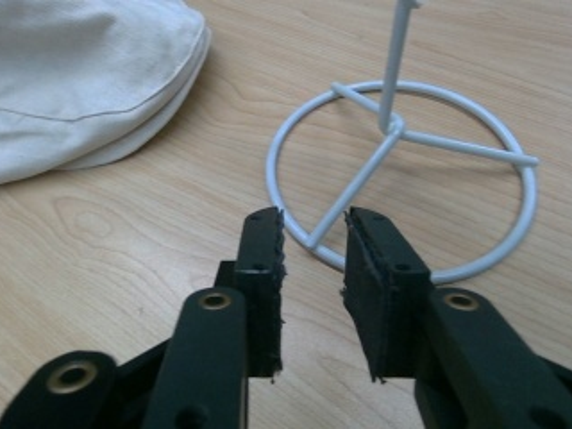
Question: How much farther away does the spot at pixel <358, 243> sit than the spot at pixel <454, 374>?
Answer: It's 32 millimetres deeper.

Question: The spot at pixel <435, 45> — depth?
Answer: About 266 millimetres from the camera.

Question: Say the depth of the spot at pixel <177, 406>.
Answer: Depth: 49 millimetres.

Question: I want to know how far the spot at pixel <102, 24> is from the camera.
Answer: I'd say 209 millimetres.

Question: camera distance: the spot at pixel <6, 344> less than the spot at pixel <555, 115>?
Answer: Yes

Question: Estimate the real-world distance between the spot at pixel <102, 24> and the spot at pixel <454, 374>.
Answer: ~234 millimetres

